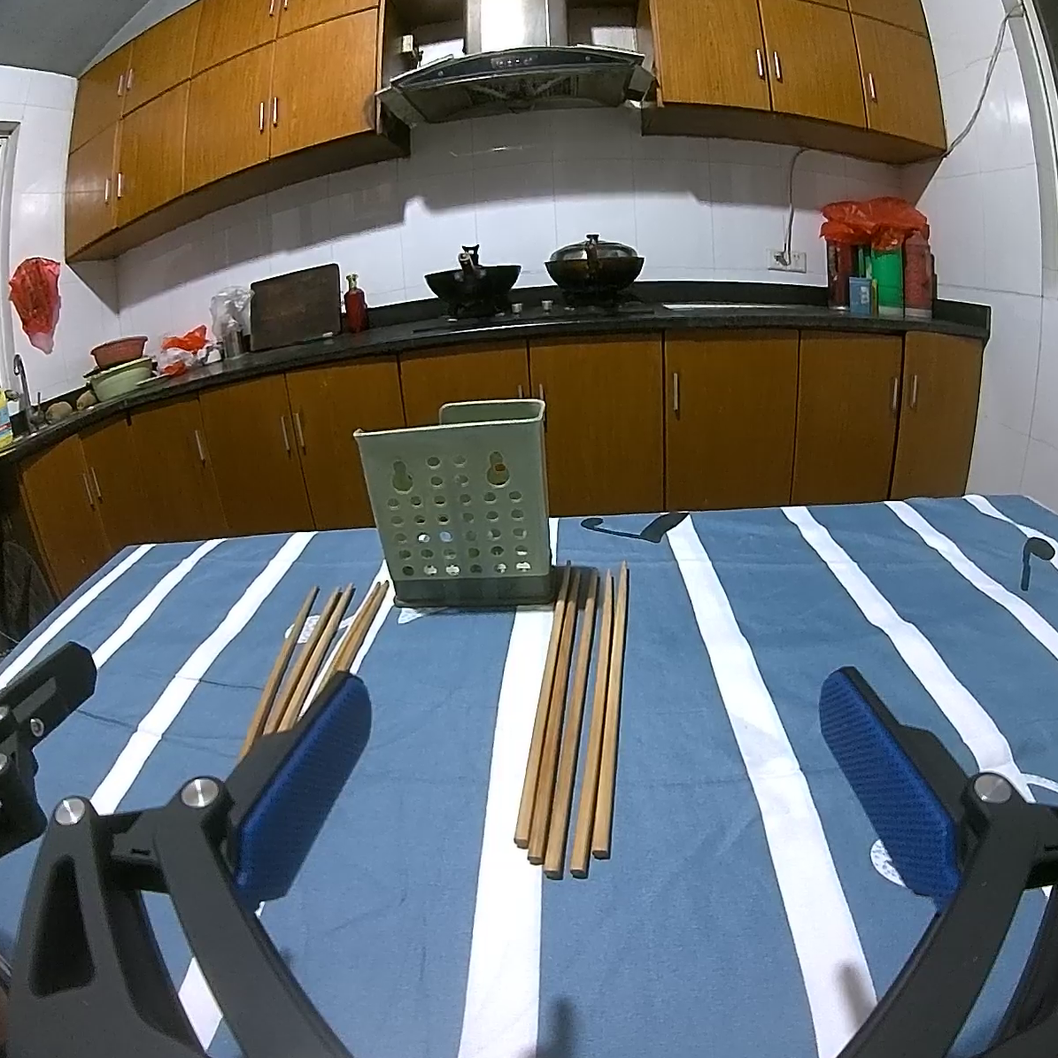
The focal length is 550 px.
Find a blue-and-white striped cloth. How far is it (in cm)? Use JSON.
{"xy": [722, 957], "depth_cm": 16.1}
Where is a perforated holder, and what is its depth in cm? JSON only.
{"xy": [460, 486], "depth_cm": 36.7}
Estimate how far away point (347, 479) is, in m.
1.57
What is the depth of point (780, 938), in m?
0.17
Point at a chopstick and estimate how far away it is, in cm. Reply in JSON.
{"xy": [559, 610], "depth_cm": 39.1}
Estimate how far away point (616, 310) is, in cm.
157.3
